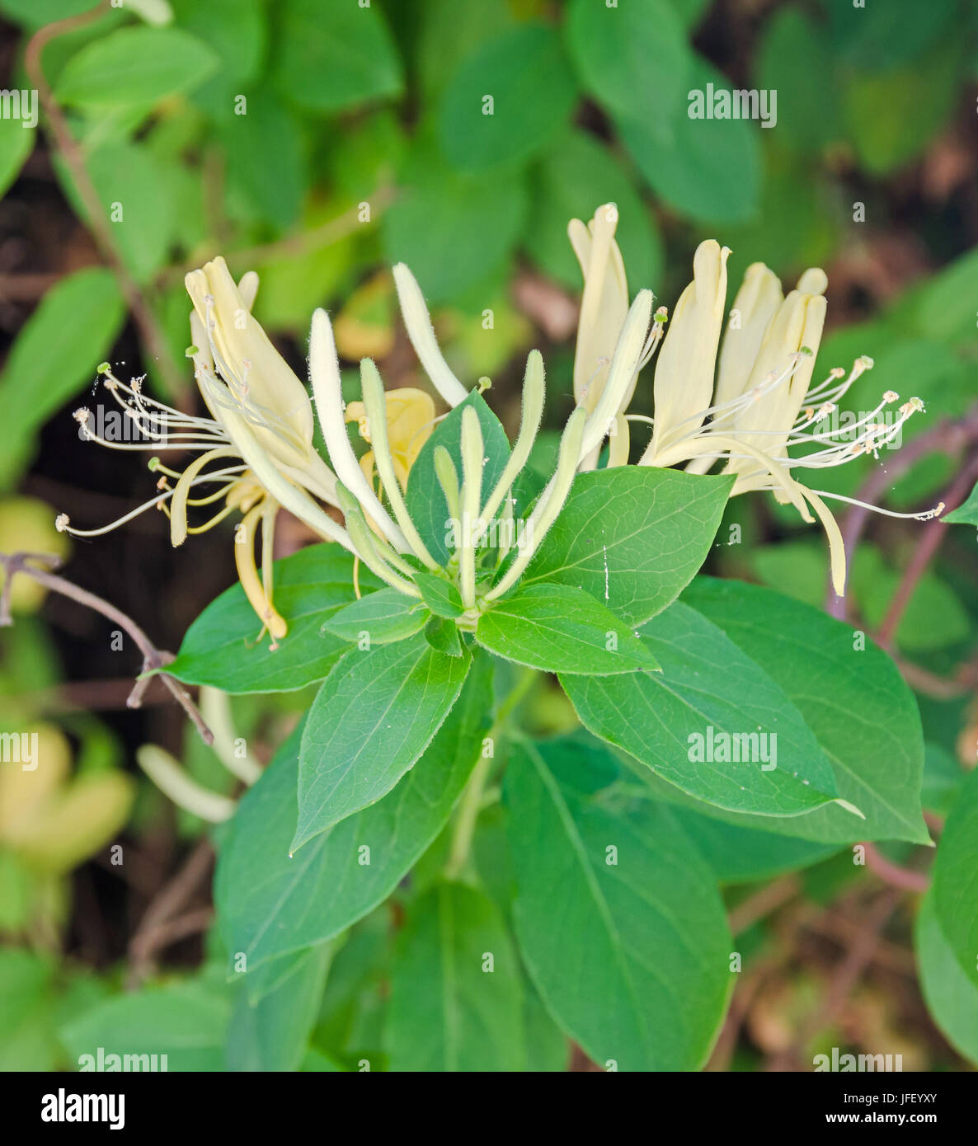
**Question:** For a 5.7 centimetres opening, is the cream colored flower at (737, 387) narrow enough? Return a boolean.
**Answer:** True

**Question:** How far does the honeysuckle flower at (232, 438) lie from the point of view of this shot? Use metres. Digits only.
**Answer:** 0.193

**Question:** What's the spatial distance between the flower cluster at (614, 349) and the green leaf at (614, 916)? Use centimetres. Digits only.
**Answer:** 8.7

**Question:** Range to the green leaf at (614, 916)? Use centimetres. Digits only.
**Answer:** 24.0

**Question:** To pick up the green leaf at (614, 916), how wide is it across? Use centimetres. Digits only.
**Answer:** 3.0

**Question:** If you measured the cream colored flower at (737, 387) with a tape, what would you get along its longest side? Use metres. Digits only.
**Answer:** 0.052

